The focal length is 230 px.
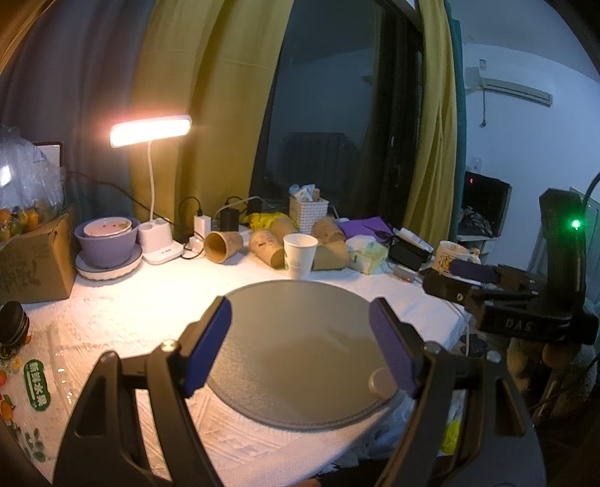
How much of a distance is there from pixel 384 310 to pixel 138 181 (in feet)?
1.786

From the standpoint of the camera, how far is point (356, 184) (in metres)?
1.246

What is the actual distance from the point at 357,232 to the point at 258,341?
0.511 metres

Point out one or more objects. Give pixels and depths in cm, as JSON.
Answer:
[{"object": "round grey mat", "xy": [296, 348], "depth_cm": 29.2}, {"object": "white paper cup", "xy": [299, 256], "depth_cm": 45.4}]

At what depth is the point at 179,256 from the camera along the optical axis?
1.645ft

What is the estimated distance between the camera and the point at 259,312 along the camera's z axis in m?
0.358

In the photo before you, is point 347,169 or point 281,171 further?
point 347,169

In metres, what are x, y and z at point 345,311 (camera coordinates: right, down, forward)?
(0.083, 0.121, 0.384)

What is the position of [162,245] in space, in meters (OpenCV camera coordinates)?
(-0.328, 0.007, 0.483)

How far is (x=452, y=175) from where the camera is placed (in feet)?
3.344

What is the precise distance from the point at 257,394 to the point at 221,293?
0.728 feet

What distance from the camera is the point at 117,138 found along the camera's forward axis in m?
0.258

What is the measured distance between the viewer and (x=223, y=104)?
1.541 feet

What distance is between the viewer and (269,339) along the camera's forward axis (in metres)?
0.302

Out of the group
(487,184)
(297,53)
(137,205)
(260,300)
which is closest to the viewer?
(260,300)

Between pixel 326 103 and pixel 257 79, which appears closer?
pixel 257 79

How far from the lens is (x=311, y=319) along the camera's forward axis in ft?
1.169

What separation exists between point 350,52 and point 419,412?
4.362 ft
